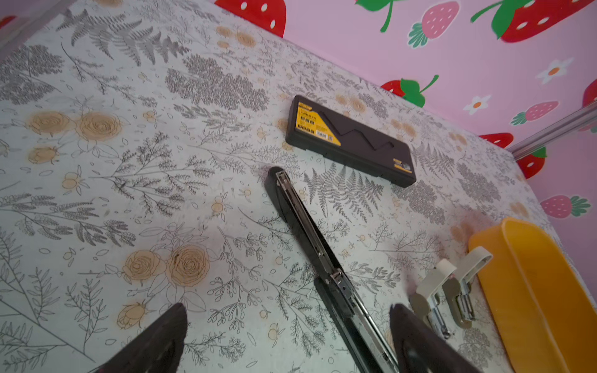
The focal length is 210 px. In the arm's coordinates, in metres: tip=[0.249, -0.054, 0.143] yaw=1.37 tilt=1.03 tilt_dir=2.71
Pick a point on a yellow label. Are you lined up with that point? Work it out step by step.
Yellow label: pixel (312, 125)
Spot straight below the gripper: (238, 321)
Offset right in the picture ≈ 0.083 m
Offset up in the picture ≈ 0.255 m
Picture right, in the arm's axes = (cos(yaw), sin(yaw)) = (cos(1.37), sin(1.37)) = (0.199, 0.980)
Picture up, in the arm's axes = (-sin(yaw), cos(yaw)) = (-0.980, 0.199)
Move = offset right × picture right + offset up × picture up = 0.083 × (0.199, 0.980) + 0.255 × (-0.980, 0.199) = (-0.233, 0.132) m
New position = tip + move = (0.249, -0.054) + (-0.233, 0.132) = (0.016, 0.078) m
Length of the move = √((-0.233)² + 0.132²) = 0.268 m
Lined up (within 0.02 m)? 0.268 ≥ 0.02, so no
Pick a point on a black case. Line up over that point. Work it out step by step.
Black case: pixel (370, 152)
Spot straight below the gripper: (238, 321)
Offset right in the picture ≈ 0.197 m
Offset up in the picture ≈ 0.239 m
Picture right, in the arm's axes = (cos(yaw), sin(yaw)) = (cos(1.37), sin(1.37)) = (0.199, 0.980)
Picture up, in the arm's axes = (-sin(yaw), cos(yaw)) = (-0.980, 0.199)
Move = offset right × picture right + offset up × picture up = 0.197 × (0.199, 0.980) + 0.239 × (-0.980, 0.199) = (-0.195, 0.241) m
New position = tip + move = (0.249, -0.054) + (-0.195, 0.241) = (0.054, 0.187) m
Length of the move = √((-0.195)² + 0.241²) = 0.310 m
Lined up before moving (within 0.02 m)? 0.310 ≥ 0.02, so no
